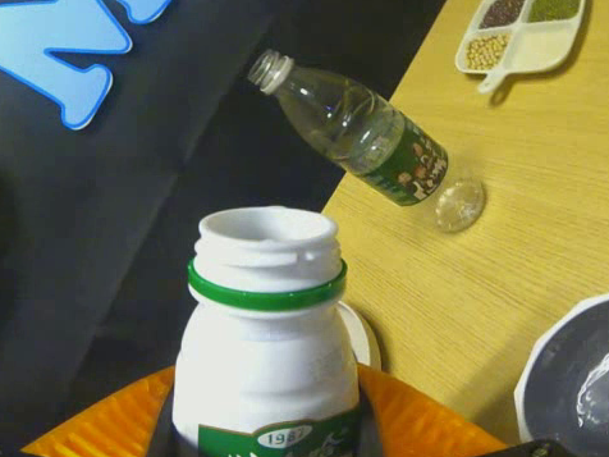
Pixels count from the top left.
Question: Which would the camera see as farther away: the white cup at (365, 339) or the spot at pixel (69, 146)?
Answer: spot at pixel (69, 146)

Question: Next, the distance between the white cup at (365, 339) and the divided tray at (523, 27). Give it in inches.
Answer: 16.3

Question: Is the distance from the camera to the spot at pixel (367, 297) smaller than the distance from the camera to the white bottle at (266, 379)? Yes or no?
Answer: no

